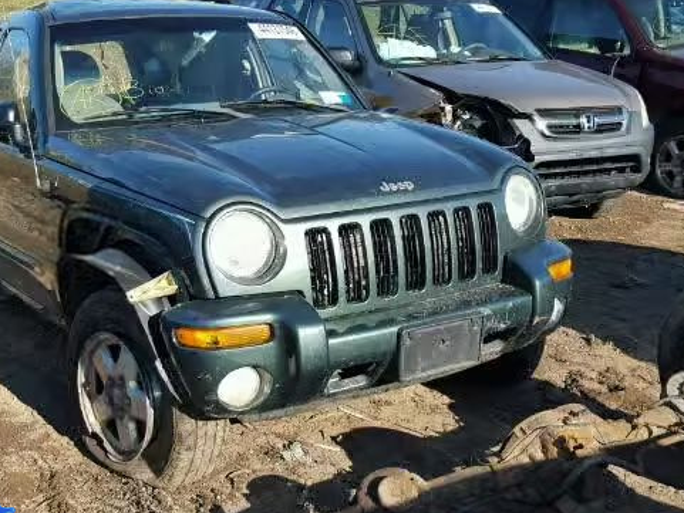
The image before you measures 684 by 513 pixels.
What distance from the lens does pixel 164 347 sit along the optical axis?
333cm

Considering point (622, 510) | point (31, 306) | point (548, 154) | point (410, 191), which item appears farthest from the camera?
point (548, 154)

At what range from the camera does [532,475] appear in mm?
3267

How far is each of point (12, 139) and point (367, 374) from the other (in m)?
2.18

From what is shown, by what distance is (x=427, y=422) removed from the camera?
4.36 meters

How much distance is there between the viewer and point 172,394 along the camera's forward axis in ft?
11.0

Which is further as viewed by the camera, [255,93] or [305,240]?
[255,93]

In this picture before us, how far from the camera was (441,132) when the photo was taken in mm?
4334

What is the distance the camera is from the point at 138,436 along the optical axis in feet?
12.2

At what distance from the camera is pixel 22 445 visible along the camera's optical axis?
163 inches

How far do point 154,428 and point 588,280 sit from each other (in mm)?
3720

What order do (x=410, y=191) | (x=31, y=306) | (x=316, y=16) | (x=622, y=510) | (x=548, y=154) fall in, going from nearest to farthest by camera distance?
(x=622, y=510), (x=410, y=191), (x=31, y=306), (x=548, y=154), (x=316, y=16)

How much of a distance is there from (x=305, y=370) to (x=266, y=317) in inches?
8.7

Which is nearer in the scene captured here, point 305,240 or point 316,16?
point 305,240

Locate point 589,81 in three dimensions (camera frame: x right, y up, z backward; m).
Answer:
(1.97, 1.39, -7.77)

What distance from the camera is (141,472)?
3721 mm

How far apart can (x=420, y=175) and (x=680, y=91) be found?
5.65m

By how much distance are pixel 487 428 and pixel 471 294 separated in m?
0.83

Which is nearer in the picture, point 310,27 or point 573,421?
point 573,421

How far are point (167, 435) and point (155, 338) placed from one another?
0.42 meters

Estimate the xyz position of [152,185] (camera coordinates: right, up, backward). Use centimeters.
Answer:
(-70, 26, -354)

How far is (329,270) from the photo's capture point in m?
3.44

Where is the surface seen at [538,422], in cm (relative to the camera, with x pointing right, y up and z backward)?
(71, -61, -353)
